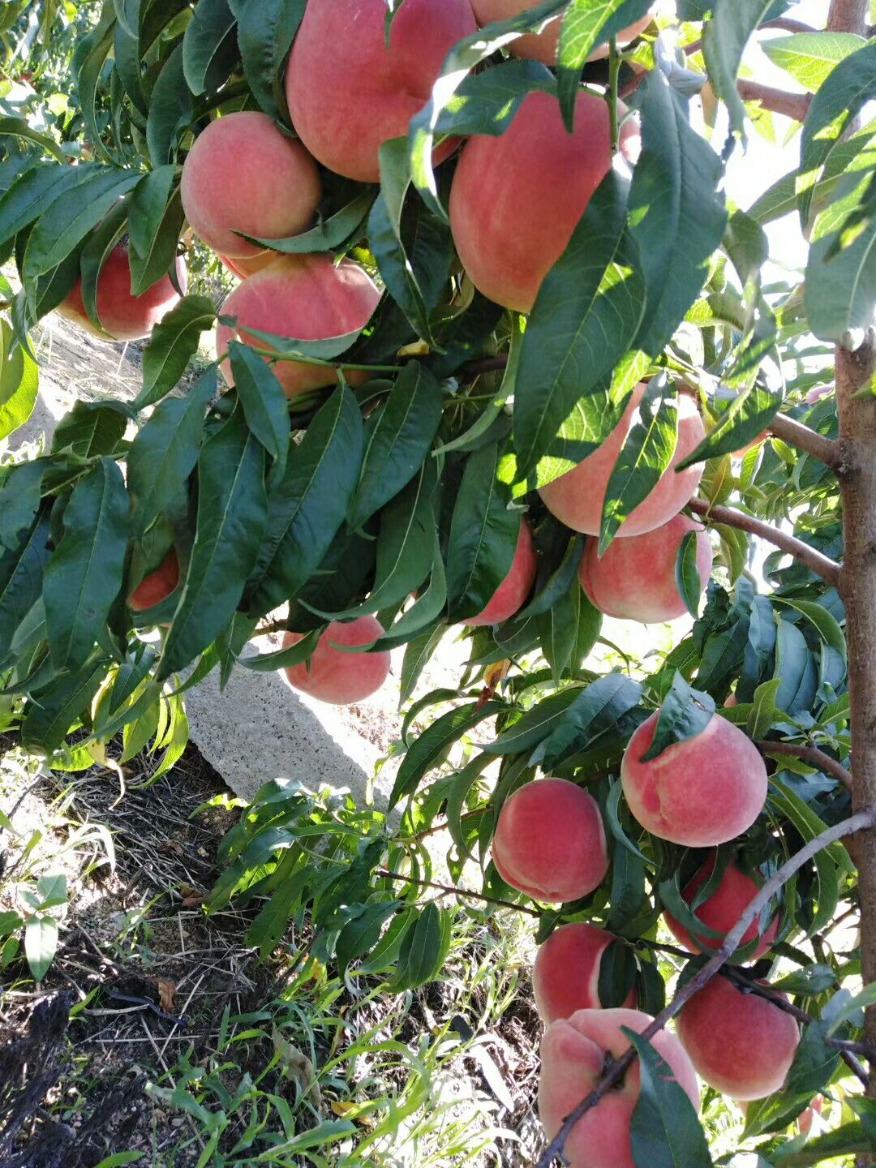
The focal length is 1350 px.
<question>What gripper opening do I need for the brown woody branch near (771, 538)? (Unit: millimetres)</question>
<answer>8mm</answer>
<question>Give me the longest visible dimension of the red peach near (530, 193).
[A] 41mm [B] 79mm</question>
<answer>[B] 79mm</answer>
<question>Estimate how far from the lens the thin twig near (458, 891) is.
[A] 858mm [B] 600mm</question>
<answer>[A] 858mm</answer>
